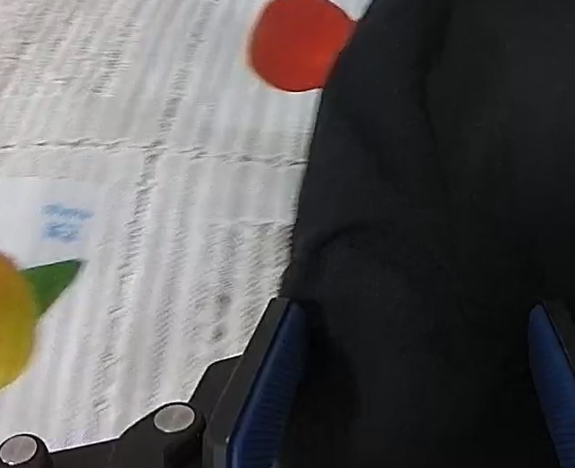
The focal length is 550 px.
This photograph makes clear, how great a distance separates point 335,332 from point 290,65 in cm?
9.7

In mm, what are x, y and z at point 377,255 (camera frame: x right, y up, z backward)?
(21, -5, -128)

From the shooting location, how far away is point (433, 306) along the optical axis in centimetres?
12.2

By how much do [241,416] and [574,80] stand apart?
130 millimetres

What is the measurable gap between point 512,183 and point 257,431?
9.1 centimetres

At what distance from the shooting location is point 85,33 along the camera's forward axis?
0.196 m

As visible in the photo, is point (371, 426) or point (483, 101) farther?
point (483, 101)

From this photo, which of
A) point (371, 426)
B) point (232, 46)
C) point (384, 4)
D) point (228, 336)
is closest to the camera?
point (371, 426)

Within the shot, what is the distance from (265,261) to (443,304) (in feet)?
0.160

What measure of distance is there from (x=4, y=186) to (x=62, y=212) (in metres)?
0.027

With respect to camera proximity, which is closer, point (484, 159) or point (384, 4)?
point (484, 159)

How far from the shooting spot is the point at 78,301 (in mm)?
144

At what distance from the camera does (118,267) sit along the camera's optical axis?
0.487 ft

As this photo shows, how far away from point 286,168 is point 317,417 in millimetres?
73

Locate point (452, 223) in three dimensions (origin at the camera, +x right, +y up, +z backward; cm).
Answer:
(4.0, 0.2, -13.2)

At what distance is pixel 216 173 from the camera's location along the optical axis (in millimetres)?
161

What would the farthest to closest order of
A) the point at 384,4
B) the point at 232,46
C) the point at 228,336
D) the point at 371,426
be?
the point at 232,46, the point at 384,4, the point at 228,336, the point at 371,426

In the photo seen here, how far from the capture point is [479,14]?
16.2cm

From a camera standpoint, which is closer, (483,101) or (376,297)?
(376,297)

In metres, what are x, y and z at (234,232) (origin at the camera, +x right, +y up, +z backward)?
(-0.015, 0.000, -0.152)

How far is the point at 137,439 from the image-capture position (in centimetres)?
7.9

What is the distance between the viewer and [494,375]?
0.380ft

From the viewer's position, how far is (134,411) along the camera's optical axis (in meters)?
0.129
